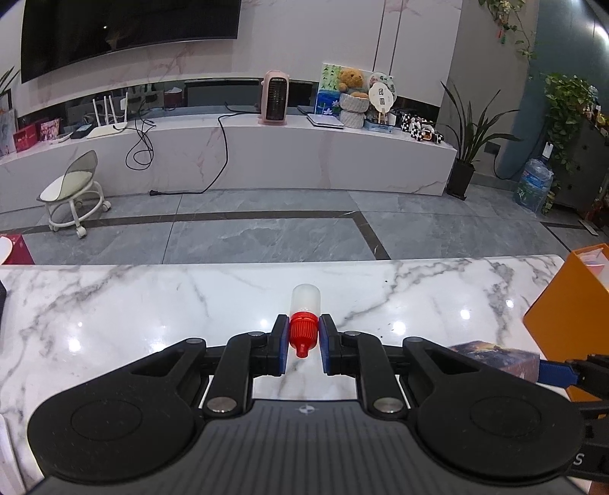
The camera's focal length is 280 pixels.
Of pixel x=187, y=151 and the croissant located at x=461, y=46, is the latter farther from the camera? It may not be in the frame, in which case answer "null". null
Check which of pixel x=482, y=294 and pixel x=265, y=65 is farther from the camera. pixel x=265, y=65
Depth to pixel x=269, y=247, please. 984 mm
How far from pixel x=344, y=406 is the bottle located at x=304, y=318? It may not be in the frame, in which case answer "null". 86 mm
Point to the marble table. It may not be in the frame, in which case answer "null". x=152, y=305
